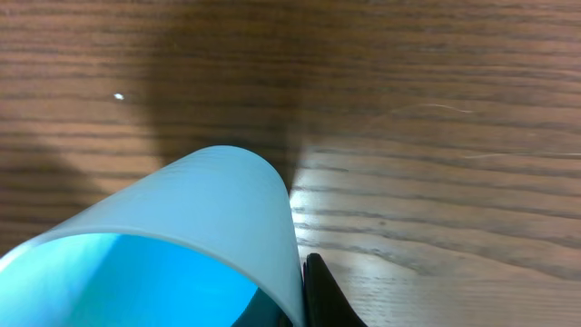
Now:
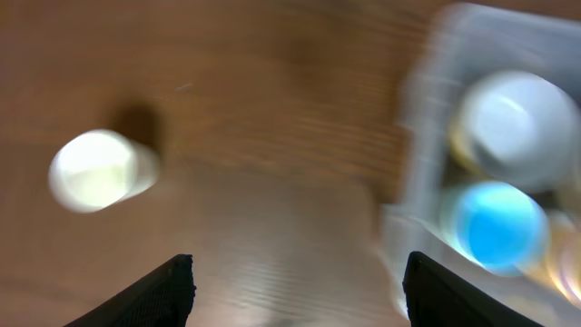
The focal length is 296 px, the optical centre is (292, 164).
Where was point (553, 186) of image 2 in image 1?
out of view
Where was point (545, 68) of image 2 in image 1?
out of view
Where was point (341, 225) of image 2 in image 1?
out of view
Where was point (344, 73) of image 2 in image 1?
out of view
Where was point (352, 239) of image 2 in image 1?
out of view
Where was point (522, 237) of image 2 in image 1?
out of view
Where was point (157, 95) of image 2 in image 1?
[63, 119]
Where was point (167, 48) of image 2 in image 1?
out of view
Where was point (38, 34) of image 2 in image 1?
out of view
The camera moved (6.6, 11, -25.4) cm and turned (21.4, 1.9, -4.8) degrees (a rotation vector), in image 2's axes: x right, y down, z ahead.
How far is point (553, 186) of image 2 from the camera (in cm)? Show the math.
Match in image 1: out of view, so can't triangulate
Depth ≈ 34.6 cm
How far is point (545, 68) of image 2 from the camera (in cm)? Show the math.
Match in image 1: out of view, so can't triangulate
Depth ≈ 38.4 cm
